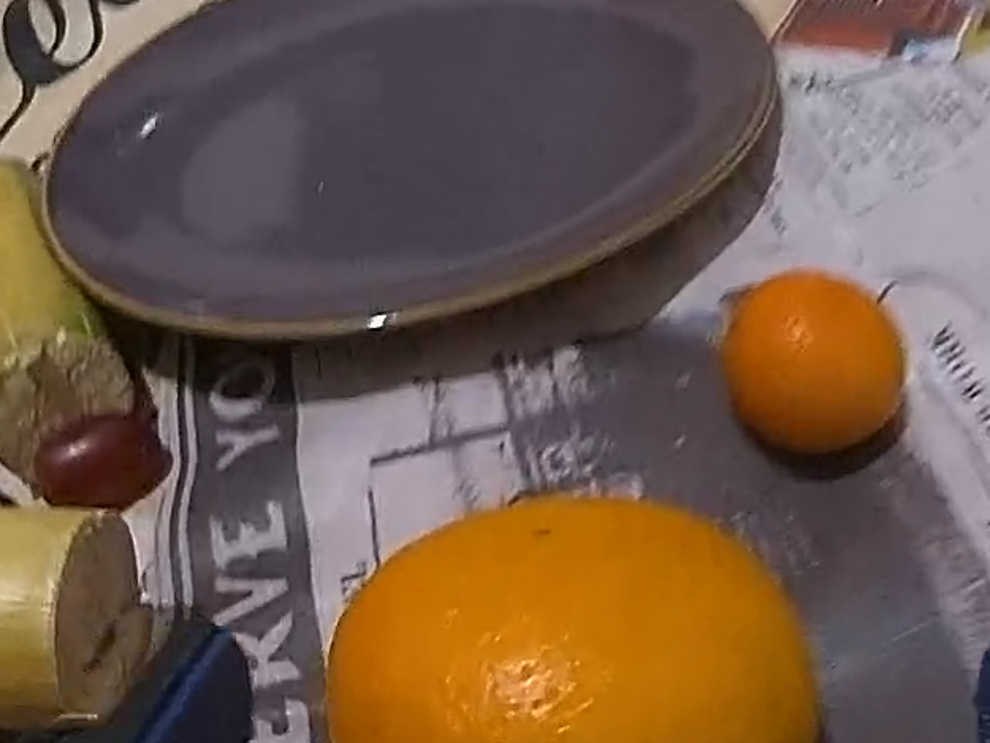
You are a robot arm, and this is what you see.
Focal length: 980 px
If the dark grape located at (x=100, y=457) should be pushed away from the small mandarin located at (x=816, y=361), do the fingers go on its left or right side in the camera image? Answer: Right
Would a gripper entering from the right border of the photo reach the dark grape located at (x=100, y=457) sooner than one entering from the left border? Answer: No
